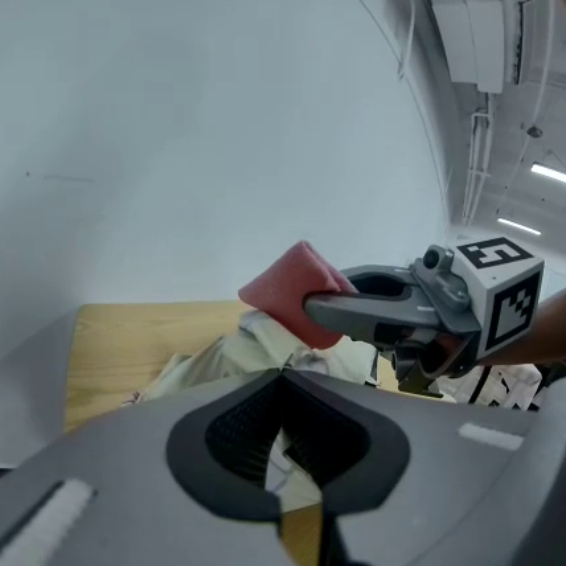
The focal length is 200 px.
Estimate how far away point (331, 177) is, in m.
0.668
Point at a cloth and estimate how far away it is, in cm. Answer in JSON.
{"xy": [286, 284], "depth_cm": 16.3}
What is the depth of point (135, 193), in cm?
32.6
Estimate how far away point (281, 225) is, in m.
0.594
